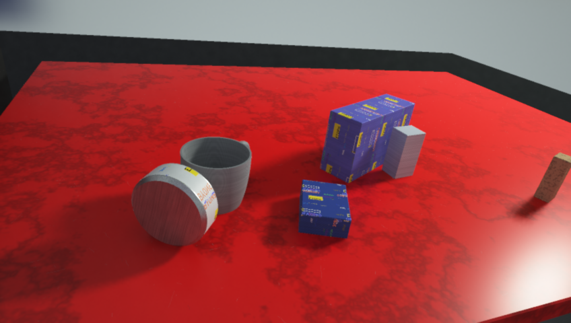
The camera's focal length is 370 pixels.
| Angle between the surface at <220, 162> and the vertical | 7 deg |
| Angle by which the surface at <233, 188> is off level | 85 deg |
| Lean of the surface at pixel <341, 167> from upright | 0 deg |
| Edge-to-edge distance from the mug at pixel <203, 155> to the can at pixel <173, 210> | 2.5 cm |
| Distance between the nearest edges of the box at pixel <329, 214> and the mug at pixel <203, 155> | 7.0 cm |
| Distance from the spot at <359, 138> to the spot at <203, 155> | 21.5 cm |
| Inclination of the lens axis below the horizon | 28 deg |
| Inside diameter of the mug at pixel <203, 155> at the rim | 8.1 cm |
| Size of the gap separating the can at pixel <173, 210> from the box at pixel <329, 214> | 9.6 cm |
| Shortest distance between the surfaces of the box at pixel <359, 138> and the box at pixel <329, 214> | 5.3 cm |
